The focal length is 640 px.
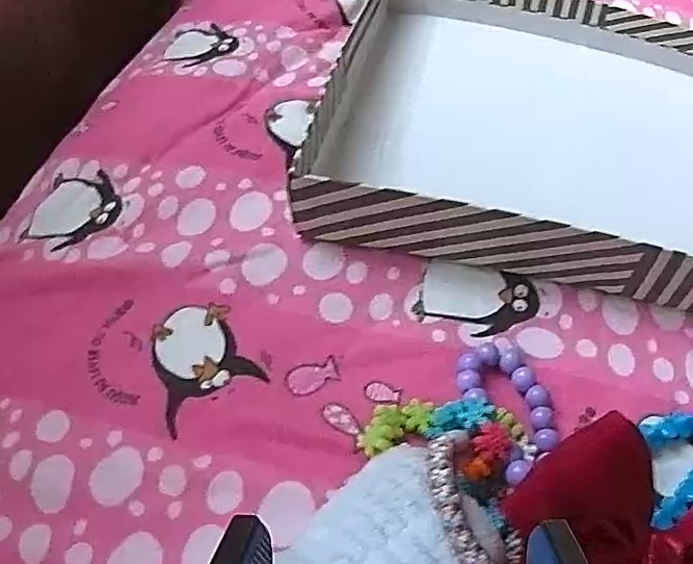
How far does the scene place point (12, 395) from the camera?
23.0 cm

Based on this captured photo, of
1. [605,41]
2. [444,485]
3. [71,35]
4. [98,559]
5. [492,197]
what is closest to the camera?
[444,485]

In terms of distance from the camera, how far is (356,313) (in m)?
0.257

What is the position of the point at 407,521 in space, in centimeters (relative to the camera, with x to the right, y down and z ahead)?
(1.6, 6.5, 16.6)

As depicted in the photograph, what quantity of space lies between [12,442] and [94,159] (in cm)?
15.4

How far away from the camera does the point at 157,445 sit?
217 mm

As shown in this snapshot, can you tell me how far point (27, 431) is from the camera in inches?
8.62

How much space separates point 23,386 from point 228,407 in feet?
0.288

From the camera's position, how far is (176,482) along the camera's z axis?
0.208 m

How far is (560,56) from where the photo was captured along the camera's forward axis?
0.382 metres

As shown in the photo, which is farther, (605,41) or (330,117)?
(605,41)

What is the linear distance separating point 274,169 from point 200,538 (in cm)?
17.7

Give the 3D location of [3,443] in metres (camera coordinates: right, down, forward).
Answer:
(-0.133, 0.056, 0.215)

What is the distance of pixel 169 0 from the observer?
63.1cm

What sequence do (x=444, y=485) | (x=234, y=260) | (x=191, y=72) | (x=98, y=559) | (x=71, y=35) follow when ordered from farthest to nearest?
1. (x=71, y=35)
2. (x=191, y=72)
3. (x=234, y=260)
4. (x=98, y=559)
5. (x=444, y=485)

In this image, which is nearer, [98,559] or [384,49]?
[98,559]

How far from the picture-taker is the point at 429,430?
21.7 centimetres

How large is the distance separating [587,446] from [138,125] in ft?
0.893

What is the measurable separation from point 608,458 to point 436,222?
12.2 cm

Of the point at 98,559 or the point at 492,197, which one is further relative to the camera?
the point at 492,197

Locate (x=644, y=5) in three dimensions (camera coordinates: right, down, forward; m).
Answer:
(0.219, -0.220, 0.422)

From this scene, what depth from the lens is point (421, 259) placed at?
275 millimetres

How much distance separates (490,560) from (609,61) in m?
0.345
